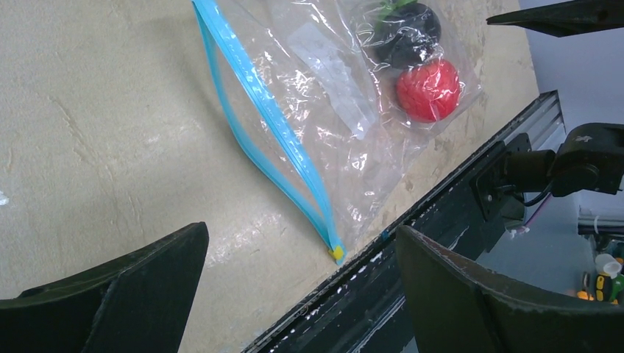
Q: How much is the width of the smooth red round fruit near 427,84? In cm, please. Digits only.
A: 6.6
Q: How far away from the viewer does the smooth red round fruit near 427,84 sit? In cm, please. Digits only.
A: 32.6
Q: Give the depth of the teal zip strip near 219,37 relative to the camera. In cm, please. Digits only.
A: 19.5
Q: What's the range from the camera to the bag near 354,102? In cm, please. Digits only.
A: 32.7
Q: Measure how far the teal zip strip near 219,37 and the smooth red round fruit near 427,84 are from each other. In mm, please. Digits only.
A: 219
